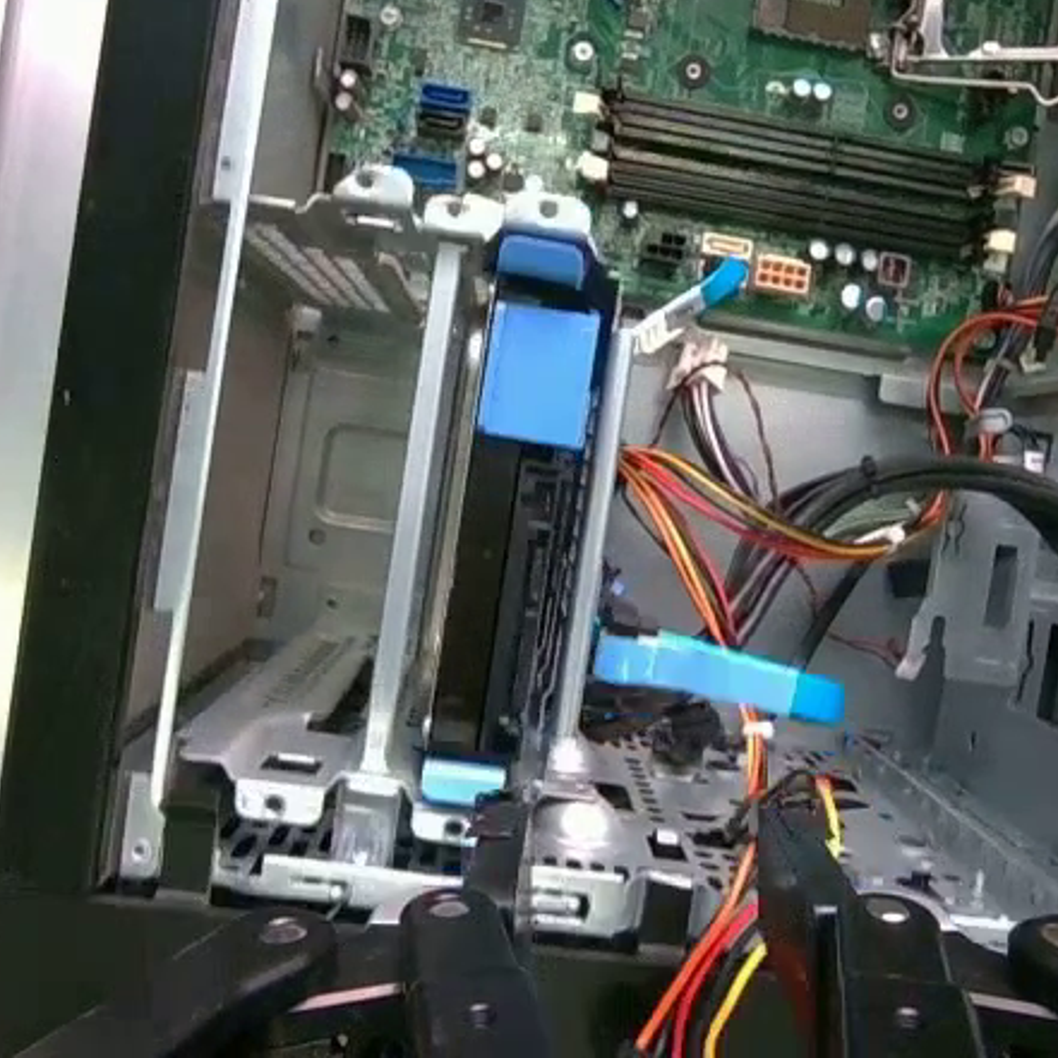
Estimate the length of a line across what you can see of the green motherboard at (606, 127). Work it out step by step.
Actual span ≈ 24.7 cm
Endpoints: (334, 127), (1032, 127)
Span in pixels = 1032 - 334 = 698 px
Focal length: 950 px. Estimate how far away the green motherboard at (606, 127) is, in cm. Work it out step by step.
Depth = focal length × actual span / span in pixels = 950 × 24.7 / 698 = 33.6 cm
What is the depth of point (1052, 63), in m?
0.32
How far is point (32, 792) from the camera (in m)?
0.17
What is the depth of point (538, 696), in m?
0.20
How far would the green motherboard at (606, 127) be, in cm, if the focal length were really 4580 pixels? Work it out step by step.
Depth = focal length × actual span / span in pixels = 4580 × 24.7 / 698 = 162.1 cm
